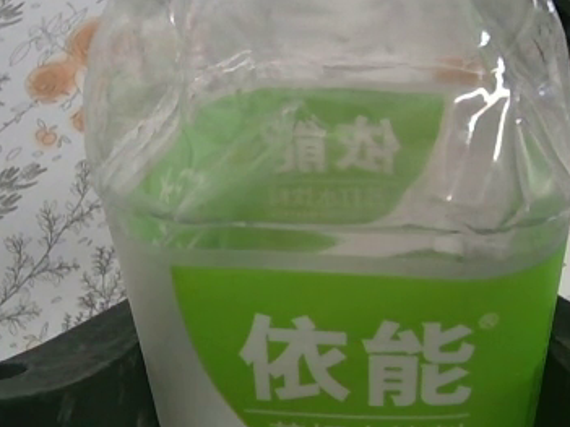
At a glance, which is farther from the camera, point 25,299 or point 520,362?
point 25,299

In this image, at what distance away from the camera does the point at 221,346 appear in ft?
0.242

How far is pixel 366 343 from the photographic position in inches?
2.78

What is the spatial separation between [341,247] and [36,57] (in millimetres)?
424

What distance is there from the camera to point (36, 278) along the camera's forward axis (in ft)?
1.285

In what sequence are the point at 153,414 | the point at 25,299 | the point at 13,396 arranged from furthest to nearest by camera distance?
the point at 25,299
the point at 153,414
the point at 13,396

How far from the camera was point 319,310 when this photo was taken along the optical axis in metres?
0.070

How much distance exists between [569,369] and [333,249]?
33 mm

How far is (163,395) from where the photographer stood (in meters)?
0.083

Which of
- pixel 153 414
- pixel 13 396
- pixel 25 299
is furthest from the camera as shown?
pixel 25 299

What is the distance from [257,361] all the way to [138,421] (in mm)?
21

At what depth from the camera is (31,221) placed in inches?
15.87

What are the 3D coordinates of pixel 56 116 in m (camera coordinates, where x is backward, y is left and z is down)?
(-0.427, 0.148, -0.064)

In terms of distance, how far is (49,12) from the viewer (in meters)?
0.453

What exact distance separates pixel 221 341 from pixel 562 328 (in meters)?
0.049

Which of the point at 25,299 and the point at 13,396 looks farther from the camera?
the point at 25,299

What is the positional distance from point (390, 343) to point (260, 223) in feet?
0.064

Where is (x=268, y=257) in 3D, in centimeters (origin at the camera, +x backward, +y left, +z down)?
(-7.0, 0.2, 0.5)

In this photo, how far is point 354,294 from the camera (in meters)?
0.069

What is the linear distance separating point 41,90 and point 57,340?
0.376m

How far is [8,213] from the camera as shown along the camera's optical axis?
40.5 centimetres

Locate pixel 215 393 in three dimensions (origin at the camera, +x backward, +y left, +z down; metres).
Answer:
(-0.077, 0.008, 0.021)
